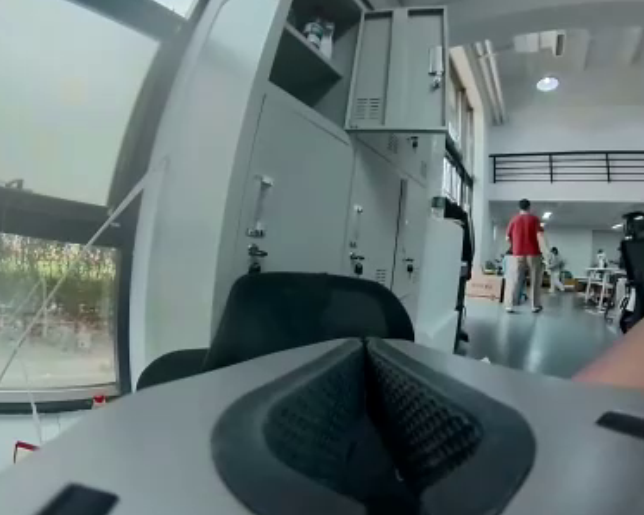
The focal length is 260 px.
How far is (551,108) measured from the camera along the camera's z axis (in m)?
4.028

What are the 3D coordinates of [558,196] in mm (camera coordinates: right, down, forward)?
(5278, -1206, 4334)

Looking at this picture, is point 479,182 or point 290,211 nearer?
point 290,211

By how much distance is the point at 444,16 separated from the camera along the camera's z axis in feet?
1.635

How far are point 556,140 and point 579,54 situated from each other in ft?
6.642

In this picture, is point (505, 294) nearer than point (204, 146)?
No

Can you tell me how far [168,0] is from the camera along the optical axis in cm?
77.2

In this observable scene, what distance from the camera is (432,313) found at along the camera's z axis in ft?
3.952

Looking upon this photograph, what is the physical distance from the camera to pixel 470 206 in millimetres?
5079

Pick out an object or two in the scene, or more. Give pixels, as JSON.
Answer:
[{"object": "hall", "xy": [524, 249]}]

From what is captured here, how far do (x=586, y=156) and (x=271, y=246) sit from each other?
7.128 m

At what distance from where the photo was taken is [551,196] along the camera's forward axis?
14.526 feet

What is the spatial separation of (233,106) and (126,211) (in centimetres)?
70.0

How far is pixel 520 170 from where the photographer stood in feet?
15.785

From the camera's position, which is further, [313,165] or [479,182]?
[479,182]

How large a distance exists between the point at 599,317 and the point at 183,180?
5.240 meters

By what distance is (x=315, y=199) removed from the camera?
55.8cm

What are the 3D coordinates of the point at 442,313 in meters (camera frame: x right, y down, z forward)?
(0.634, 0.318, 1.312)
